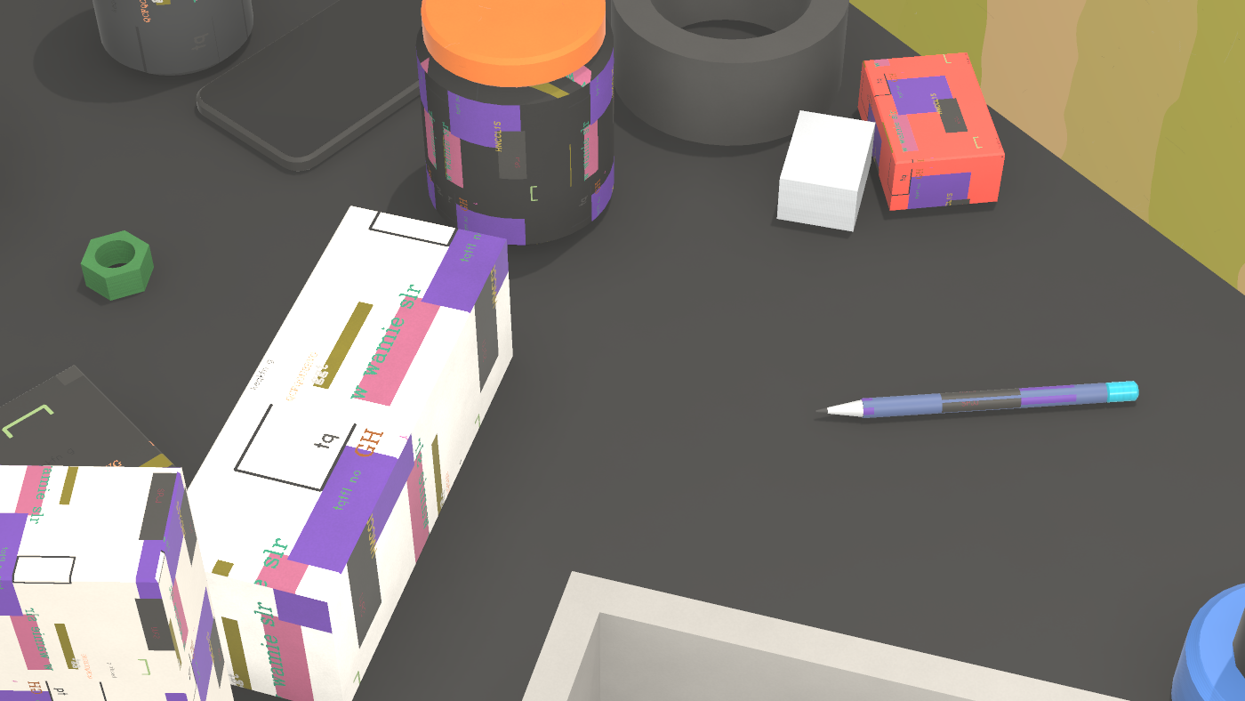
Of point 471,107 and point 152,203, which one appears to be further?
point 152,203

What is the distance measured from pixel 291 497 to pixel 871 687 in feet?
0.697

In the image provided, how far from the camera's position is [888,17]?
139.3 cm

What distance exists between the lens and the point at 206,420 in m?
0.881

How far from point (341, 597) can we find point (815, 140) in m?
0.333

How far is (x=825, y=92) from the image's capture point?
1.003 meters

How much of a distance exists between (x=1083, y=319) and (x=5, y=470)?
485 millimetres

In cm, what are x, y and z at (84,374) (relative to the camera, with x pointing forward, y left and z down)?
(86.3, 21.3, 1.0)

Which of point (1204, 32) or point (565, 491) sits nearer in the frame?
point (565, 491)

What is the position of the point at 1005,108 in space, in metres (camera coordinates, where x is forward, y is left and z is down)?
(1.338, -0.235, -0.148)

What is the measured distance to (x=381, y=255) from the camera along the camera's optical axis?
84.9cm

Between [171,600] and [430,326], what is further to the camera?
[430,326]

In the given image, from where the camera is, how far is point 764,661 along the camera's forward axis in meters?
0.716

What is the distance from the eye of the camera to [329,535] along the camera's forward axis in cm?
75.3

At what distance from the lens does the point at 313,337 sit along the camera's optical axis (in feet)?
2.685

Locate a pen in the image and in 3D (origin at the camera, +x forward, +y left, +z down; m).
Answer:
[987,399], at (0.879, -0.147, 0.020)

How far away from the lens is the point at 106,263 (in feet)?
3.082

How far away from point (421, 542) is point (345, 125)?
0.801ft
